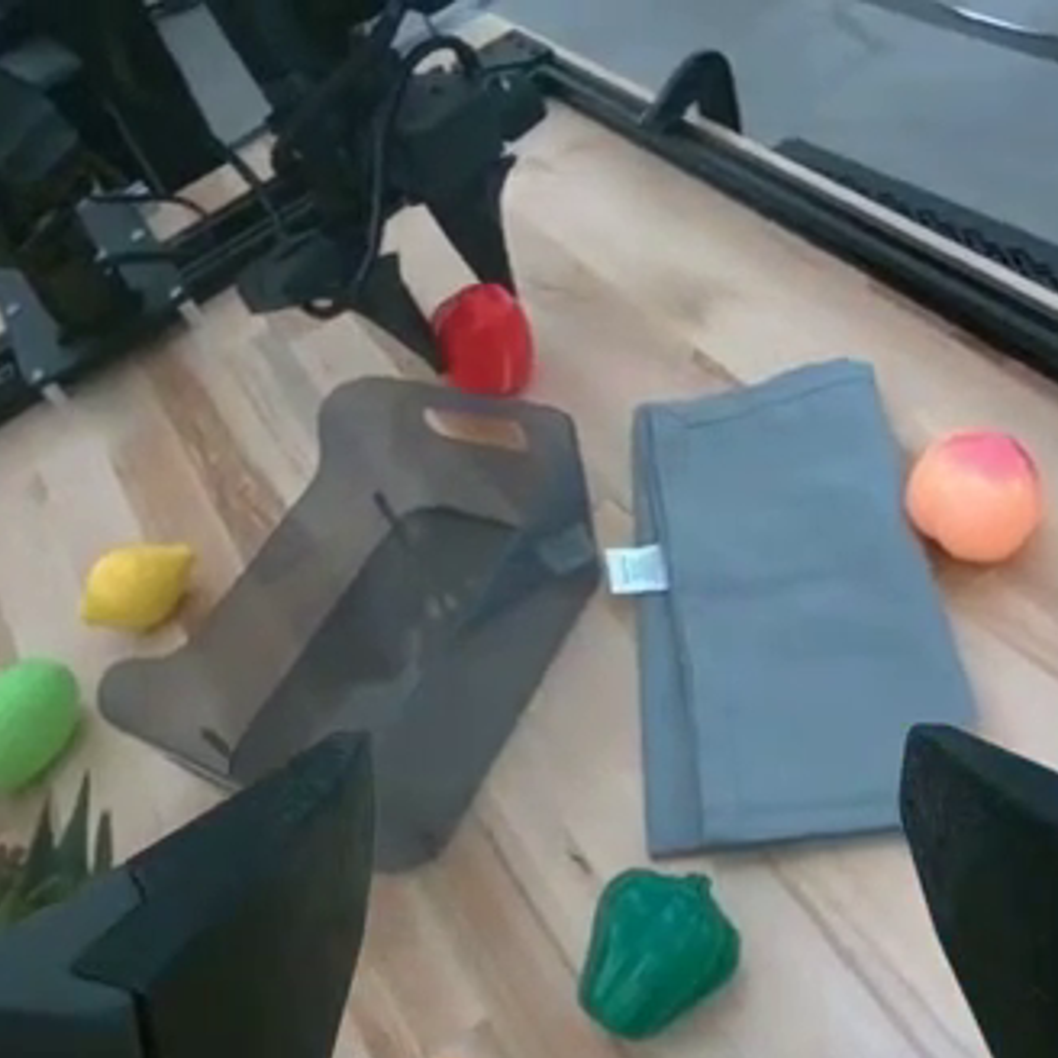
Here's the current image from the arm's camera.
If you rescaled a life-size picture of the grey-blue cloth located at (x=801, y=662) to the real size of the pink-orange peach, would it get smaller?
Yes.
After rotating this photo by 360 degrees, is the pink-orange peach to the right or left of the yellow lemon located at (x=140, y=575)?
Right.
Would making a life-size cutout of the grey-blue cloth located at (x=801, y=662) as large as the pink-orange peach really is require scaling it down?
Yes.
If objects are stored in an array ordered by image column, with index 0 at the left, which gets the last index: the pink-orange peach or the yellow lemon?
The pink-orange peach.
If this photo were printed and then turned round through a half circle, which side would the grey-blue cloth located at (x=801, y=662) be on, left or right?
Left.
